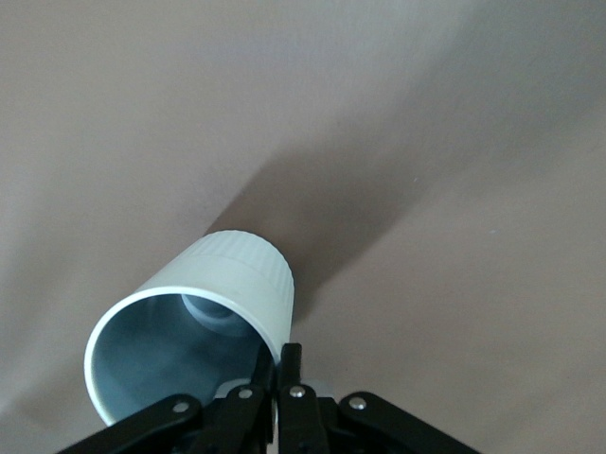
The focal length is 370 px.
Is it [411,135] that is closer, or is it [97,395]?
[97,395]

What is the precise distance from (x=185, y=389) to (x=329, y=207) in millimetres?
129

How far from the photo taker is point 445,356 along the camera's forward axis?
0.835 ft

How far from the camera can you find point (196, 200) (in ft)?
0.760

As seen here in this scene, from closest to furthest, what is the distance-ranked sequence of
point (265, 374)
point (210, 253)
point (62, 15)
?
point (265, 374)
point (210, 253)
point (62, 15)

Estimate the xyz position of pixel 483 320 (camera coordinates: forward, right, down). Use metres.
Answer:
(0.242, 0.118, 0.061)

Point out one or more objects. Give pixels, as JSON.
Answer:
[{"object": "cup", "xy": [194, 322]}]

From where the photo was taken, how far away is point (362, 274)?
0.240 metres

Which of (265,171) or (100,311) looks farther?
(100,311)

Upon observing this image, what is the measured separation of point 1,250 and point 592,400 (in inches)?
16.85

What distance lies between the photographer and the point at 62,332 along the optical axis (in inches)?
10.92

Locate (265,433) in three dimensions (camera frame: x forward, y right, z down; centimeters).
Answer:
(12.4, -1.4, 7.0)

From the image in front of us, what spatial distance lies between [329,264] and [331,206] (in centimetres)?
3.8

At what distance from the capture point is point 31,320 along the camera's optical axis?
27.7 centimetres

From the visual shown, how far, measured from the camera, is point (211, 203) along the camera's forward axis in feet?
0.760

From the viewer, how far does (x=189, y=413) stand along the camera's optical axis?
4.20 inches

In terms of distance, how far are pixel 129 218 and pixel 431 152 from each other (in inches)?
7.60

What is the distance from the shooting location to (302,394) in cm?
11.5
